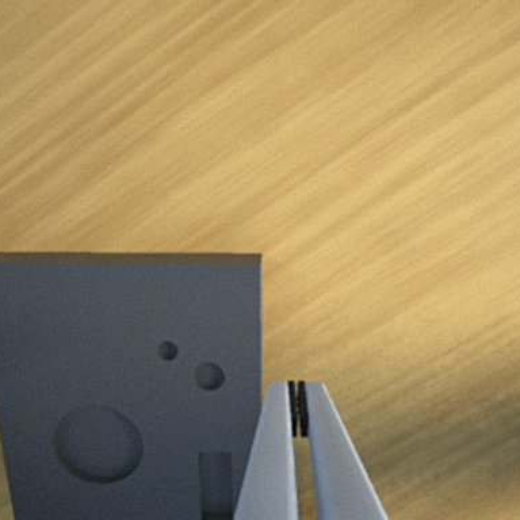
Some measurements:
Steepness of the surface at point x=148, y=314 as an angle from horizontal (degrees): 0
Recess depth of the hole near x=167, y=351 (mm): 4
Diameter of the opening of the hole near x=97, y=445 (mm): 47
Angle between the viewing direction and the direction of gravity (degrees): 14
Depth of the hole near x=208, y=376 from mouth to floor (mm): 4
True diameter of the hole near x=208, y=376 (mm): 16
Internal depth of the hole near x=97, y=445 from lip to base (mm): 5
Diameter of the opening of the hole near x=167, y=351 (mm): 10
